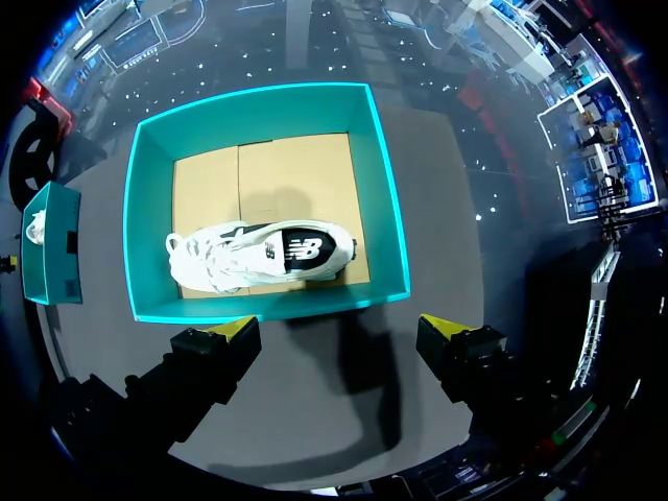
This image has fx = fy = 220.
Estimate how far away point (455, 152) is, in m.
0.453
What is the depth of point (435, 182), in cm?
43.2
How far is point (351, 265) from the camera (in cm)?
37.9
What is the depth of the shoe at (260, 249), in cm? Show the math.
Physical size ≈ 7.5 cm
Edge pixels: (258, 225), (265, 283)
Size in the image = √((265 - 258)² + (283 - 225)²) = 58 px
Distance = focal length × physical size / size in the image = 220 × 7.5 / 58 = 28.4 cm
